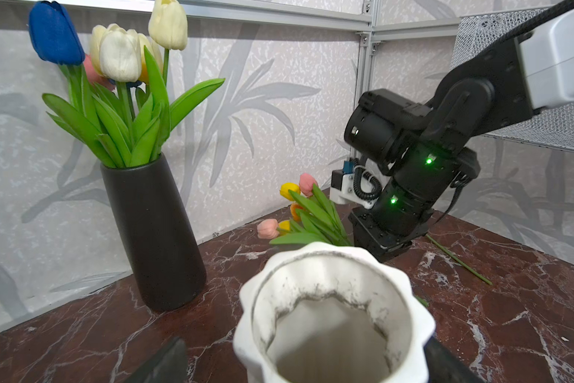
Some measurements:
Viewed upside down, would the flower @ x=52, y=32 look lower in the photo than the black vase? yes
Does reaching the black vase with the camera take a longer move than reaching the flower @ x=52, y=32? yes
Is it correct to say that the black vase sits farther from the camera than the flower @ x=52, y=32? yes
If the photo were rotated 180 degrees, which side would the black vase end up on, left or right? right
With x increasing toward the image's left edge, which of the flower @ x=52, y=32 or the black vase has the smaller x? the black vase
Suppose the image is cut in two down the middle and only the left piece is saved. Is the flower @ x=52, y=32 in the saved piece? yes
